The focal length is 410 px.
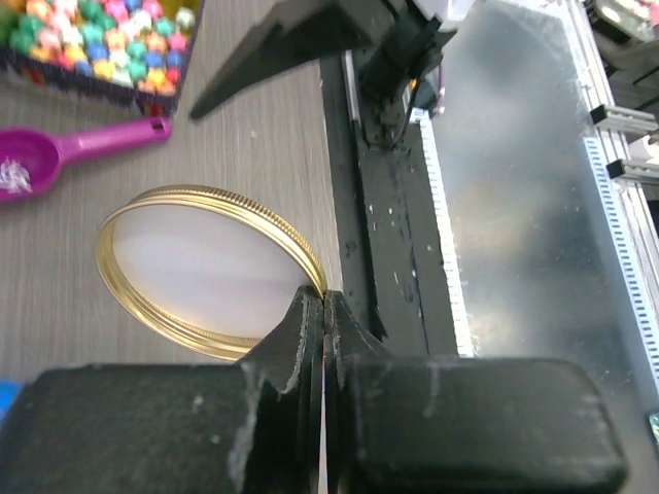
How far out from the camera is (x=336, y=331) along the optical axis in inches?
3.94

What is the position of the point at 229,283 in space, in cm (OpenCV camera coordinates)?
(-3.7, 1.3, 14.9)

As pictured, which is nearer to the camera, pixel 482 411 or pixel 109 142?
pixel 482 411

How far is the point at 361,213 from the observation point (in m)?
0.52

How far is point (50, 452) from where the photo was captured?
30 millimetres

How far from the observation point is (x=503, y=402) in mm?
32

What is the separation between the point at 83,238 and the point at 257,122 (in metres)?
0.23

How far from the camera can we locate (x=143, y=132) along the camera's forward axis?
1.354 feet

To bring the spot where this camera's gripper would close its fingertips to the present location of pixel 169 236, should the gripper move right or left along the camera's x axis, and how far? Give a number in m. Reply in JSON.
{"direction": "left", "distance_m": 0.050}

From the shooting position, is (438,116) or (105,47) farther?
(438,116)

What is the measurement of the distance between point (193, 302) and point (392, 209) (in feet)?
1.32

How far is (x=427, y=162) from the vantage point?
577 mm

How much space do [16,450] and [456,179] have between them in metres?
0.61

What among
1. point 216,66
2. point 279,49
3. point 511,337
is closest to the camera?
point 279,49

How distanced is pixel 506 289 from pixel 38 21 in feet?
2.10

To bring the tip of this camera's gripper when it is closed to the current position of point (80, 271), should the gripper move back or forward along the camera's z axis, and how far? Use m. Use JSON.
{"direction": "forward", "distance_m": 0.231}

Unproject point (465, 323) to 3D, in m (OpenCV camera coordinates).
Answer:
(0.176, 0.097, 0.523)

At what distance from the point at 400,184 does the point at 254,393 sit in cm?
53.2

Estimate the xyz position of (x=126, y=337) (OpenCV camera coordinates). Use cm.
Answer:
(-19.3, 8.3, 37.9)

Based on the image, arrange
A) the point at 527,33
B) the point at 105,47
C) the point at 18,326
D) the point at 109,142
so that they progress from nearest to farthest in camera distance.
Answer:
the point at 18,326 → the point at 109,142 → the point at 105,47 → the point at 527,33

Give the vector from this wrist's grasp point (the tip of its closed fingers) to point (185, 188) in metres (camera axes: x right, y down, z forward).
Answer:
(-0.040, -0.036, -0.030)

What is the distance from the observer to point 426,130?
1.947 feet

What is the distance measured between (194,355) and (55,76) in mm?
302

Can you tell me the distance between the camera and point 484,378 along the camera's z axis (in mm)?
34

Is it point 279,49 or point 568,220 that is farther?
point 568,220

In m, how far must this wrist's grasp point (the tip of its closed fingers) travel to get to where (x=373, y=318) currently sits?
0.35

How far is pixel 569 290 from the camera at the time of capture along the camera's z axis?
2.006 feet
